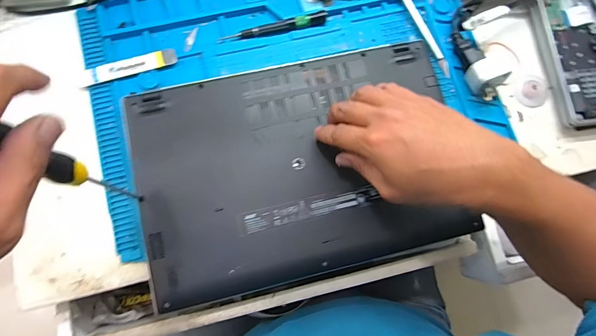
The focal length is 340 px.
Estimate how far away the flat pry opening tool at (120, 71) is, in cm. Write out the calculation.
Edges: (75, 81), (176, 54)
True size across the line of sight ~ 12.3 cm
Size in the image = sqrt((176 - 75)**2 + (81 - 54)**2) = 105 px
Depth = focal length * true size / size in the image = 340 * 12.3 / 105 = 39.8 cm
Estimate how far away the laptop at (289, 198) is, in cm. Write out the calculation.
Edges: (152, 294), (481, 219)
True size across the line of sight ~ 37.1 cm
Size in the image = sqrt((481 - 152)**2 + (294 - 219)**2) = 337 px
Depth = focal length * true size / size in the image = 340 * 37.1 / 337 = 37.4 cm
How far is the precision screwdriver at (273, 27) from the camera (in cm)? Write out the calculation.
Edges: (219, 40), (327, 15)
True size across the line of sight ~ 13.5 cm
Size in the image = sqrt((327 - 219)**2 + (40 - 15)**2) = 111 px
Depth = focal length * true size / size in the image = 340 * 13.5 / 111 = 41.4 cm
